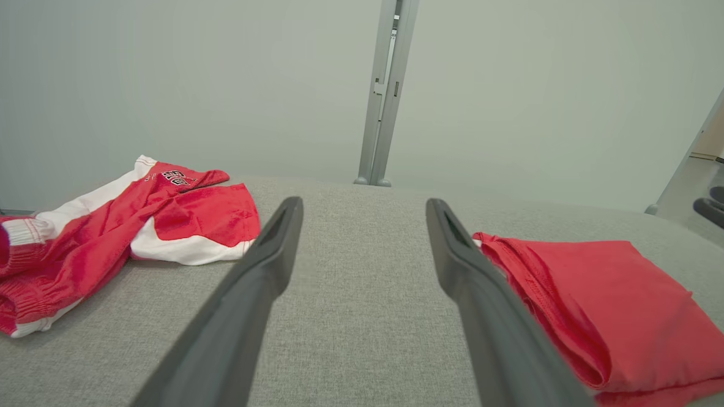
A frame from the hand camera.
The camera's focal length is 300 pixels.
- Please report the distance between the lens and the spot at pixel (336, 372). Report lengths in centimetres. Reply in plain English.
- The spot at pixel (336, 372) has a depth from the camera of 22 cm.
- What's the range from the camera to the spot at pixel (660, 377)? Report lengths in centimetres. Reply in plain English.
- The estimated depth of the spot at pixel (660, 377) from the camera is 21 cm.
- The spot at pixel (592, 238) — depth? Report lengths in centimetres. Reply in plain English.
- In camera coordinates, the spot at pixel (592, 238) has a depth of 43 cm.
